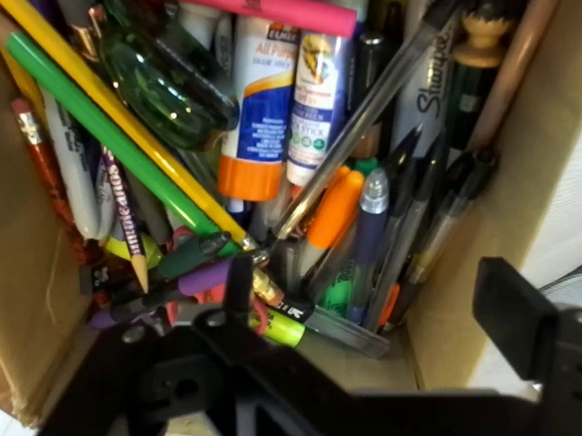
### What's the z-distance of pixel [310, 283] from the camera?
The camera is 25.4 centimetres from pixel [310, 283].

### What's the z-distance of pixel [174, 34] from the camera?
The camera is 17.8 centimetres from pixel [174, 34].

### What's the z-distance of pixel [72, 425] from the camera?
The camera is 8.4 centimetres from pixel [72, 425].

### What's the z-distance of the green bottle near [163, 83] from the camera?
The camera is 16.0 centimetres from the green bottle near [163, 83].

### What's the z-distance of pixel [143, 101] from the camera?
The camera is 16.5 centimetres from pixel [143, 101].

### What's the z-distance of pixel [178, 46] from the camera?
The camera is 17.4 centimetres from pixel [178, 46].

